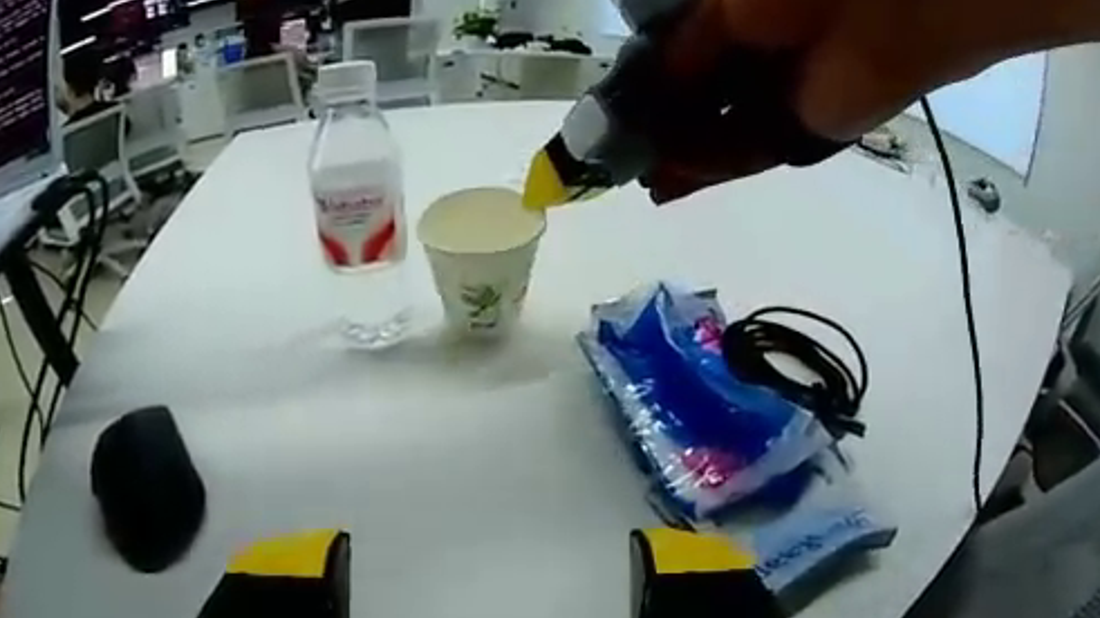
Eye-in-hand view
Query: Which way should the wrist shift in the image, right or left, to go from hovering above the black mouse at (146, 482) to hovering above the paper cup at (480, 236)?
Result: Right.
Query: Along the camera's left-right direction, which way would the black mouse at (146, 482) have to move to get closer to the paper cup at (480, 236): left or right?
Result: Right.
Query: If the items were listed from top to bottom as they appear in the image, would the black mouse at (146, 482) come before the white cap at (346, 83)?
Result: No.
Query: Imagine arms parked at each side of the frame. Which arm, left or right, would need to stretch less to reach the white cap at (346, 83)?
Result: Left.
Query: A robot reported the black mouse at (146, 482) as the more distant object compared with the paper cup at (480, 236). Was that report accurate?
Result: No.
